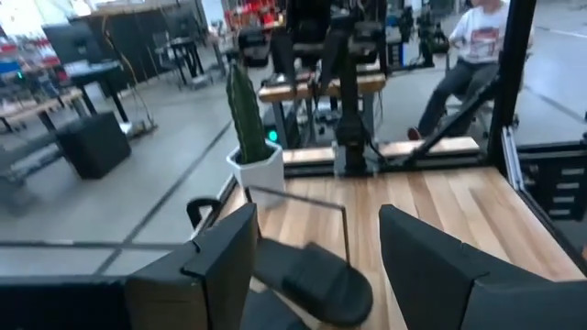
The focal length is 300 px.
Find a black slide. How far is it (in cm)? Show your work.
Location: (304, 273)
Opposite edges: (296, 304), (330, 252)
Span in pixels = √((330 - 296)² + (304 - 252)²) = 62 px
Physical span ≈ 9.6 cm
Distance = focal length × physical span / span in pixels = 300 × 9.6 / 62 = 46.5 cm
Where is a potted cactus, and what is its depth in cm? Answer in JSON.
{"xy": [255, 159], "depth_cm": 76.1}
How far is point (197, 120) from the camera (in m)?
4.426
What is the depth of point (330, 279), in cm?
45.2
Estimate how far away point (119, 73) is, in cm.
399.0
